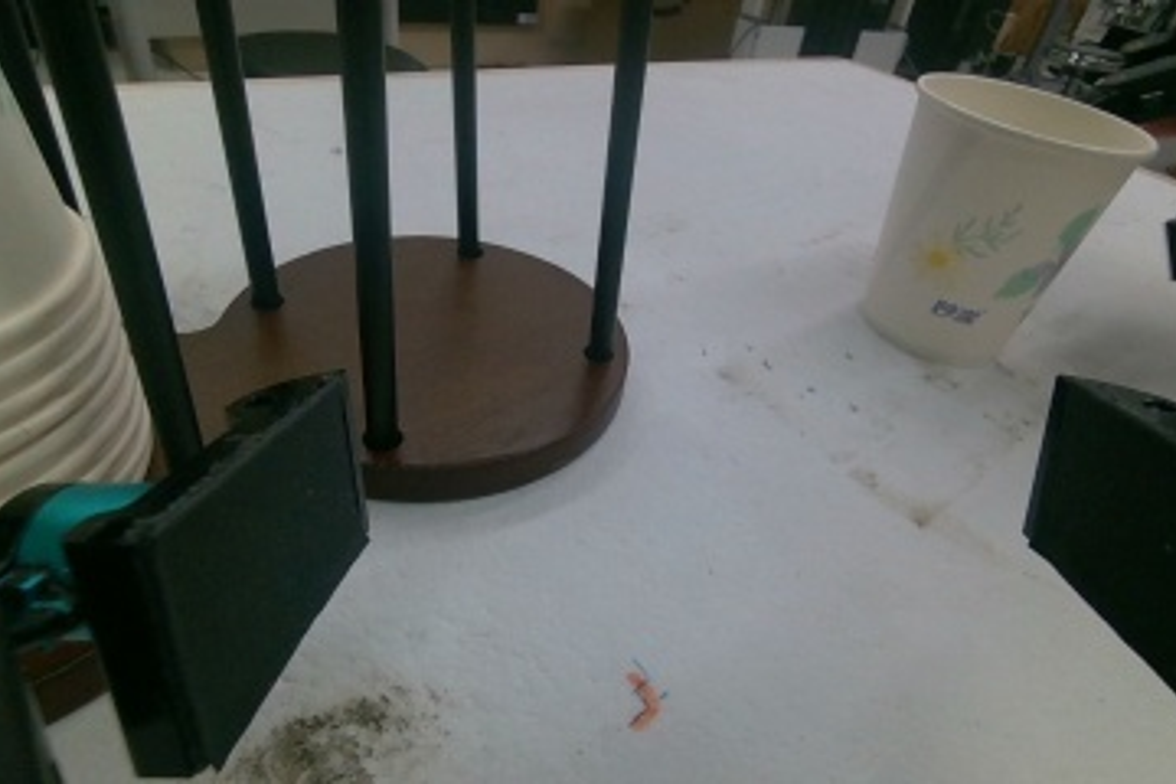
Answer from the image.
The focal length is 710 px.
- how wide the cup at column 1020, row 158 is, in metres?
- 0.058m
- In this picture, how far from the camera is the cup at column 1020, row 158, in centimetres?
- 19.8cm
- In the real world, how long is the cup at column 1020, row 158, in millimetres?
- 98mm
